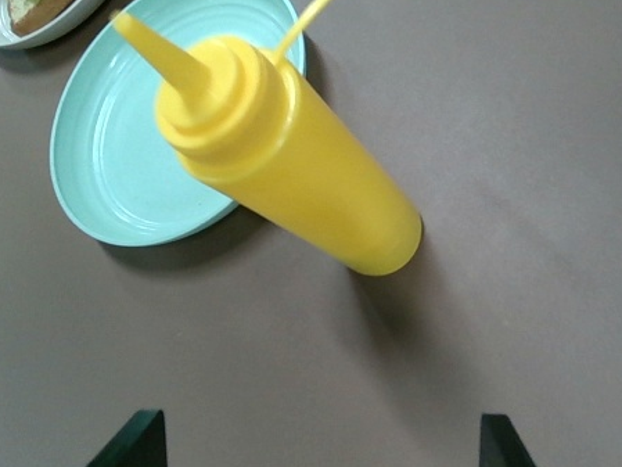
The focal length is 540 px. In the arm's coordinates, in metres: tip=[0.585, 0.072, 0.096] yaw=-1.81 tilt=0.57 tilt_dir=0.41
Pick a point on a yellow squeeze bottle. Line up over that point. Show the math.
Yellow squeeze bottle: pixel (286, 160)
Spot straight below the gripper: (415, 421)
Offset right in the image ≈ -0.001 m
Offset up in the image ≈ 0.077 m
Image right, in the arm's axes = (cos(yaw), sin(yaw)) = (cos(-1.81), sin(-1.81)) = (-0.237, -0.972)
Image up, in the arm's axes = (-sin(yaw), cos(yaw)) = (0.972, -0.237)
Move = offset right × image right + offset up × image up = -0.001 × (-0.237, -0.972) + 0.077 × (0.972, -0.237) = (0.075, -0.017) m
Target = tip + move = (0.585, 0.072) + (0.075, -0.017) = (0.660, 0.055) m
Length of the move = √(0.075² + (-0.017)²) = 0.077 m
Already lined up (within 0.02 m)? 0.077 ≥ 0.02, so no
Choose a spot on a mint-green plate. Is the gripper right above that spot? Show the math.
Mint-green plate: pixel (111, 165)
Spot straight below the gripper: (415, 421)
Offset right in the image ≈ -0.209 m
Offset up in the image ≈ 0.168 m
Image right, in the arm's axes = (cos(yaw), sin(yaw)) = (cos(-1.81), sin(-1.81)) = (-0.237, -0.972)
Image up, in the arm's axes = (-sin(yaw), cos(yaw)) = (0.972, -0.237)
Move = offset right × image right + offset up × image up = -0.209 × (-0.237, -0.972) + 0.168 × (0.972, -0.237) = (0.213, 0.163) m
Target = tip + move = (0.585, 0.072) + (0.213, 0.163) = (0.798, 0.235) m
Length of the move = √(0.213² + 0.163²) = 0.268 m
Lined up (within 0.02 m)? 0.268 ≥ 0.02, so no
